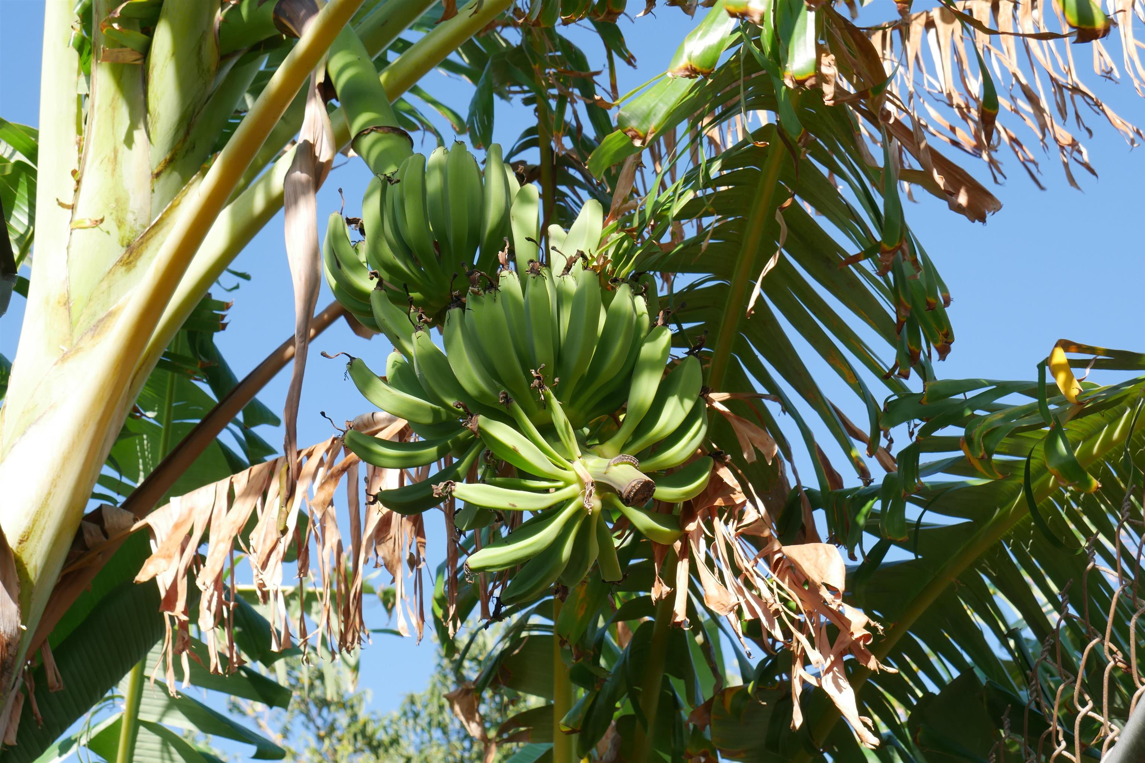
**Question:** I need the width of the banana crown at pixel (529, 384). Report lengths in cm. A rough figure will do. Don't use digits.
**Answer:** Forty-one centimetres.

**Question:** In three-dimensional space, how far apart are the banana crown at pixel (529, 384) and the papery dead leaf at pixel (303, 240), in cm? A rough figure will do. Don't use digits.
**Answer:** Thirty-five centimetres.

**Question:** Camera-to-papery dead leaf at pixel (303, 240) range, in cm? A rough figure will do. Don't use digits.
**Answer:** One hundred seventy-seven centimetres.

